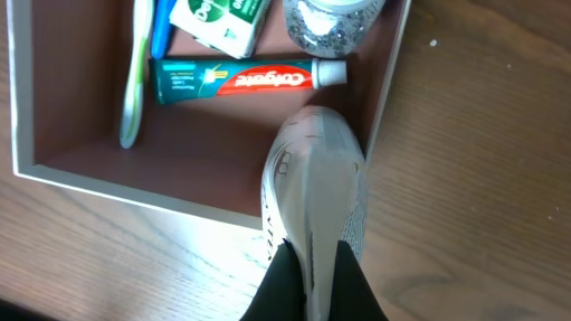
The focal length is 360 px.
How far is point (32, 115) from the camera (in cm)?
20.7
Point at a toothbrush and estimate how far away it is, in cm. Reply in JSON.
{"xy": [143, 11], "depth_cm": 24.5}
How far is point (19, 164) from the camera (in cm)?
20.0
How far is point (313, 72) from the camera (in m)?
0.249
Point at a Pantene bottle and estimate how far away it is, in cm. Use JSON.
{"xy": [342, 6], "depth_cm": 14.1}
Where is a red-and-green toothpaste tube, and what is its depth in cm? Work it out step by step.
Location: (188, 78)
Edges: (153, 81), (345, 81)
Span in pixels = 345 - 153 = 192 px
Real span: about 14.0 cm
Distance from the camera = focal length * real span / span in pixels = 360 * 14.0 / 192 = 26.2 cm
